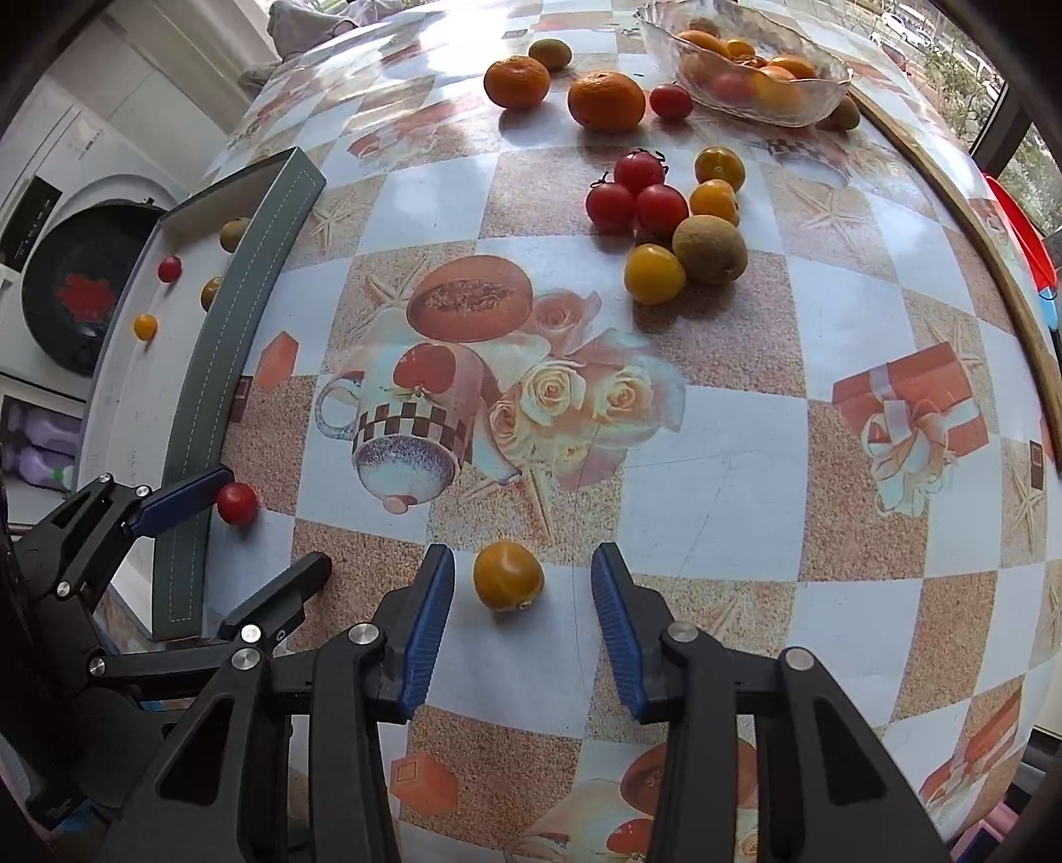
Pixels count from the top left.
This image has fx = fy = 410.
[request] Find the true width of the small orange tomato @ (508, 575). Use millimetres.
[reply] I'd say 21 mm.
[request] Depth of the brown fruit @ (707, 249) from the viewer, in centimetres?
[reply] It's about 11.5 cm away.
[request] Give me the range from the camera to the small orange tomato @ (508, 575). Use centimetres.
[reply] 11.6 cm from the camera.
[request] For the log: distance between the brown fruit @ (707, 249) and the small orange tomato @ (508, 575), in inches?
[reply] Close to 4.9 in.
